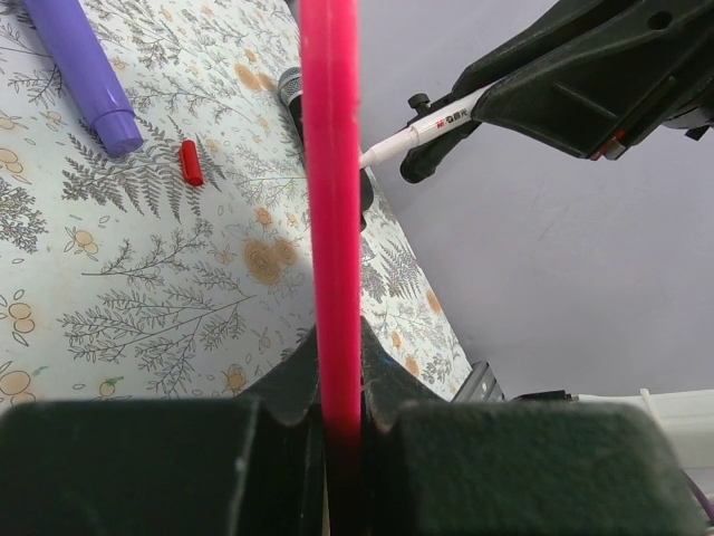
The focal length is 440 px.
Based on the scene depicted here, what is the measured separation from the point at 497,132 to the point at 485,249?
0.183m

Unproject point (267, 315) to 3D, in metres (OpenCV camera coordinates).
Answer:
(-0.067, 0.036, 0.365)

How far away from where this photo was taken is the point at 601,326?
25.21 inches

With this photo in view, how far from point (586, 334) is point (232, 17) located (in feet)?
2.189

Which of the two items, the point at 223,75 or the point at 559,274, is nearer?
the point at 223,75

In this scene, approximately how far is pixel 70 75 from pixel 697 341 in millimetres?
762

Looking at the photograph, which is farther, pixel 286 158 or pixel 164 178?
pixel 286 158

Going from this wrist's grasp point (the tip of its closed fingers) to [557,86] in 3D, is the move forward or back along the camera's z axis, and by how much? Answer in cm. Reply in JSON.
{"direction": "forward", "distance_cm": 4.0}

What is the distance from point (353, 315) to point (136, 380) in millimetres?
232

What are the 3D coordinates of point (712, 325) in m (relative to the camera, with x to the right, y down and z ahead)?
(0.489, 0.071, 0.580)

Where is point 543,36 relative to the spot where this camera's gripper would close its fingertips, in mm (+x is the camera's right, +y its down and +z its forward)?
(87, -121, 40)

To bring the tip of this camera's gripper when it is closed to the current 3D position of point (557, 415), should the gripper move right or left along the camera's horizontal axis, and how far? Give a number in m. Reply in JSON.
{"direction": "right", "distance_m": 0.018}

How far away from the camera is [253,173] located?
44.3 centimetres

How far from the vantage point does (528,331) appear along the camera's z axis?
68.9 centimetres

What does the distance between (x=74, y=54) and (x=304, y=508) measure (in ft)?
1.107

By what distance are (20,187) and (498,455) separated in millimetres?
298

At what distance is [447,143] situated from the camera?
59.1 cm

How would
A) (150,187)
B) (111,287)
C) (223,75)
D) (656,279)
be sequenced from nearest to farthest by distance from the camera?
(111,287), (150,187), (223,75), (656,279)

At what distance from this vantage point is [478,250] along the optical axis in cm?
71.0

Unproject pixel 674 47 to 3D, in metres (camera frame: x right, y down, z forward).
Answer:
(0.142, -0.097, 0.188)

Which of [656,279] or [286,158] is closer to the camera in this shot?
[286,158]

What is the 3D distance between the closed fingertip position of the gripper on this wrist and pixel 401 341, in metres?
0.401

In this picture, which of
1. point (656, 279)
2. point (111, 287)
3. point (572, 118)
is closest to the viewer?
point (572, 118)

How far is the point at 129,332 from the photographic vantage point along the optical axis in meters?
0.261

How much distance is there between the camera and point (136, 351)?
0.849 feet

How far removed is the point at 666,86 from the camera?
20.3 centimetres

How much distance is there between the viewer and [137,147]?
31.4 cm
